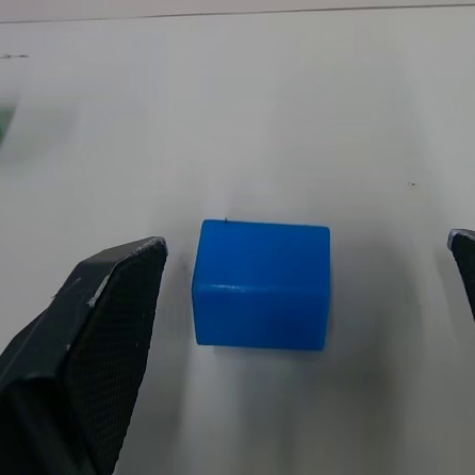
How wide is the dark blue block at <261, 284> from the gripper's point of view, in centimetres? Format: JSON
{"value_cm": 2.9}
